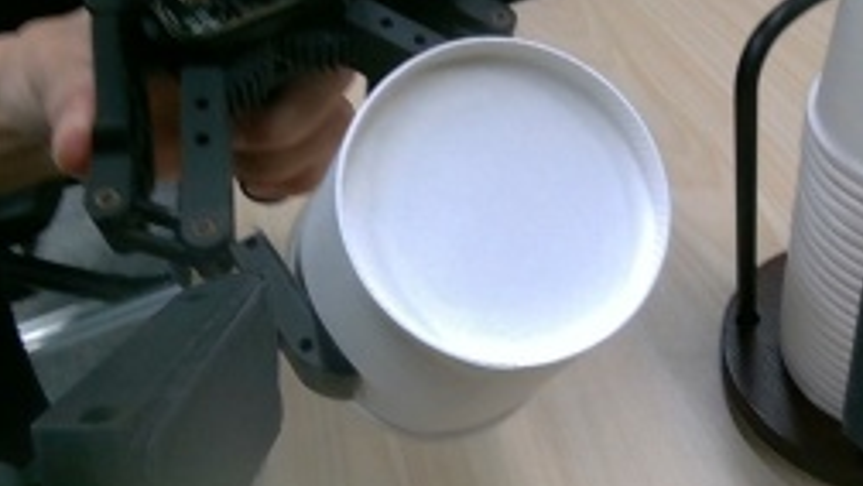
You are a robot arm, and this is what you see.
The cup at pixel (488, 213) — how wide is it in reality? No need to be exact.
0.07 m.
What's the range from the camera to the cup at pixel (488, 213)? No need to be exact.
0.12 m.
